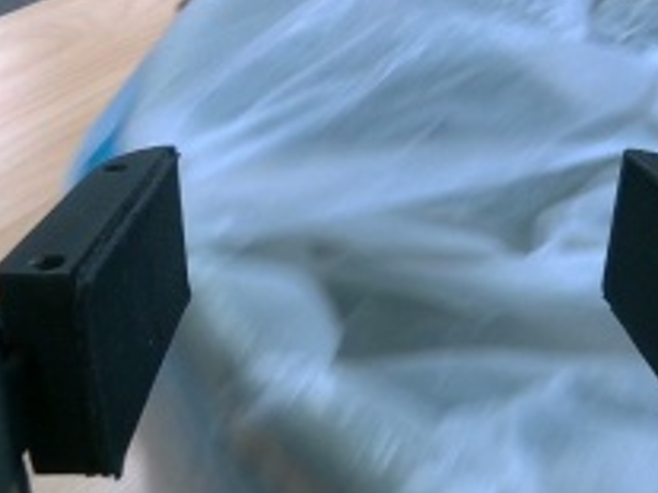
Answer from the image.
Is the spot at (112, 208) nearer to the camera than the spot at (23, 84), or the other way round?
Answer: The spot at (112, 208)
Determine whether the spot at (7, 151) is located at a distance greater than 600 mm from the camera.
Answer: No
How far back from the lens is the spot at (58, 415)? A rough figure will do.
Answer: ~79 mm
Tell me the distance between the spot at (112, 208) and the spot at (58, 415). A rough figure will do.
Answer: ~26 mm
Let me know the depth of the spot at (77, 370). A rough figure will do.
Answer: ~77 mm
What depth does the camera see the spot at (93, 462) at? A rough figure will do.
Answer: ~81 mm
For this image, determine the depth of the spot at (637, 275). A rough figure will do.
Answer: ~101 mm
